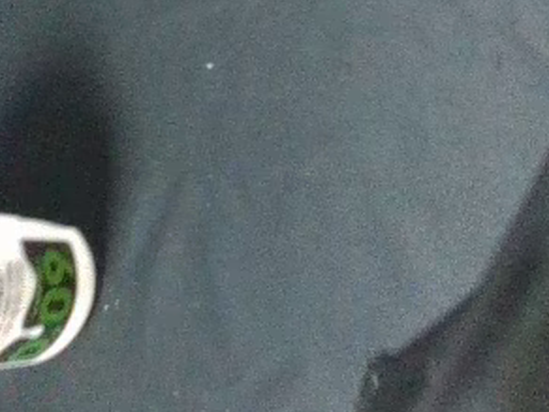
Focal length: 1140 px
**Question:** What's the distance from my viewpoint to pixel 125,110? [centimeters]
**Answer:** 41.5 cm

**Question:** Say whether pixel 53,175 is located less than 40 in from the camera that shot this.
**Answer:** Yes

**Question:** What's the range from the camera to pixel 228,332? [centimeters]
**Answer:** 39.5 cm

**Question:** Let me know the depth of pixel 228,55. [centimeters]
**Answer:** 39.7 cm

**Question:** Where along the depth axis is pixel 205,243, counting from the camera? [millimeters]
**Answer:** 400 mm

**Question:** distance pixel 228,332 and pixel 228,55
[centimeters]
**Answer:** 9.5 cm

